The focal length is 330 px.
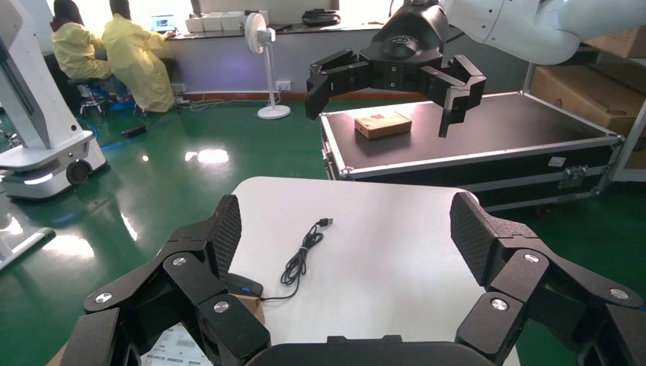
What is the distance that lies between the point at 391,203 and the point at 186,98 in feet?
12.29

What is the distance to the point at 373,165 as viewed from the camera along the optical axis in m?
1.41

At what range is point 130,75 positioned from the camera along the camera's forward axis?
3282mm

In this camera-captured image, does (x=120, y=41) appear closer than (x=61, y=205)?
No

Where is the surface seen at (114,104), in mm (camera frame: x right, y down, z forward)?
(-2376, -934, 3736)

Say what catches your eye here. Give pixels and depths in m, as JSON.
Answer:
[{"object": "black flight case", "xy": [472, 137], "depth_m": 1.627}, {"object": "mouse", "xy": [243, 286], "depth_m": 0.567}]

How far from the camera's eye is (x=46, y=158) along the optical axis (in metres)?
2.13

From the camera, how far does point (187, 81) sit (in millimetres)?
3785

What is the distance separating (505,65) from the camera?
3.24 meters

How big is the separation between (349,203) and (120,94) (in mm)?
3867

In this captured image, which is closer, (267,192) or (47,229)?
(267,192)

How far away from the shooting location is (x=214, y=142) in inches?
116.57

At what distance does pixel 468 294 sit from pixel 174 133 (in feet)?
10.08

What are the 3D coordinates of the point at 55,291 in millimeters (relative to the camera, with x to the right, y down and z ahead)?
(-1289, 502, 1575)

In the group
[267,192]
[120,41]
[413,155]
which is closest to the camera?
[267,192]

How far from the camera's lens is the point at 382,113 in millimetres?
1817

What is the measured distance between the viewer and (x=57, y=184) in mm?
2199

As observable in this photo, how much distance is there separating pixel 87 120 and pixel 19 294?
7.486ft
